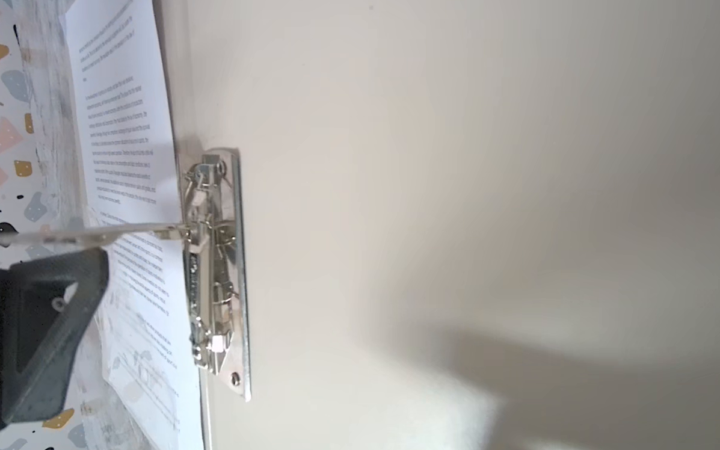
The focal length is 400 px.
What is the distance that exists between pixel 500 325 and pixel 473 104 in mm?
45

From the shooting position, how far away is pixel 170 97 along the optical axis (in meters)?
0.20

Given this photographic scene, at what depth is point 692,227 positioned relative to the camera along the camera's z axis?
64 mm

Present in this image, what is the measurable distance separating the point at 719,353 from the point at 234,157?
150 mm

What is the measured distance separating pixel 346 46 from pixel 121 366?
1.133 ft

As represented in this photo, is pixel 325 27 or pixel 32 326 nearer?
pixel 325 27

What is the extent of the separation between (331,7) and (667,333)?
10.4cm

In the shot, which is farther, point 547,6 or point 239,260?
point 239,260

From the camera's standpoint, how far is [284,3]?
129mm

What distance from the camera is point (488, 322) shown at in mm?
89

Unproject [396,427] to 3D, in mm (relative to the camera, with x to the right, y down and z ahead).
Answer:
(10, 55, 113)

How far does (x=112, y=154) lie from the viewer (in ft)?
0.93

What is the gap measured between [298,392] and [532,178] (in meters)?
0.11

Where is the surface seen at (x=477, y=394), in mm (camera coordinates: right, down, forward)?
(28, 38, 93)

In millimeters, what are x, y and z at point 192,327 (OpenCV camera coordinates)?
(-84, 49, 200)

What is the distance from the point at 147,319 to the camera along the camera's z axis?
273mm

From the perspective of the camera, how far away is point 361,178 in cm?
11.2

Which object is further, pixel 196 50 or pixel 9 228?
pixel 9 228

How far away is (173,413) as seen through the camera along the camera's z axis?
25.6 centimetres

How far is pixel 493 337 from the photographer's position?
89 mm

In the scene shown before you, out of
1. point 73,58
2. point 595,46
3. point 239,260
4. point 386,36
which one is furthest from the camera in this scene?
point 73,58

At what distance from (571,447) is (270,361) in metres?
0.11

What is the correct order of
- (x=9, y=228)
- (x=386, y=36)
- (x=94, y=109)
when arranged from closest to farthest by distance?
(x=386, y=36) < (x=94, y=109) < (x=9, y=228)
